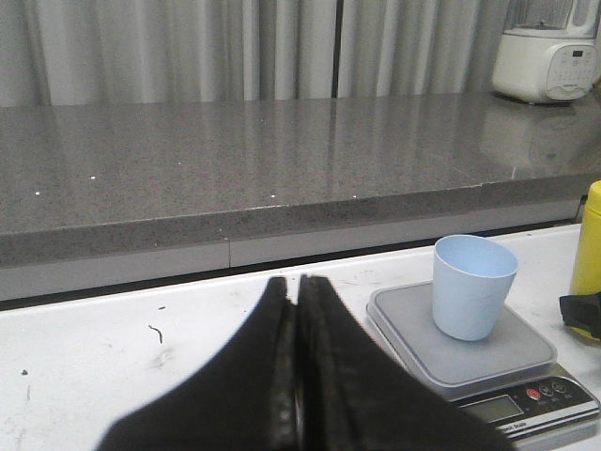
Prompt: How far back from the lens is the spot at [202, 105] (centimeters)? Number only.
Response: 109.7

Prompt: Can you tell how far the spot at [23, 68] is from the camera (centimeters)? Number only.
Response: 101.8

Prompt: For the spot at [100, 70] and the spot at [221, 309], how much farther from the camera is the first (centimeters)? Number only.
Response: 52.6

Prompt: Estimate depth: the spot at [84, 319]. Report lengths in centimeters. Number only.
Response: 52.4

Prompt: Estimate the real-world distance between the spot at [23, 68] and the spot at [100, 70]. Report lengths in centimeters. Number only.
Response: 15.3

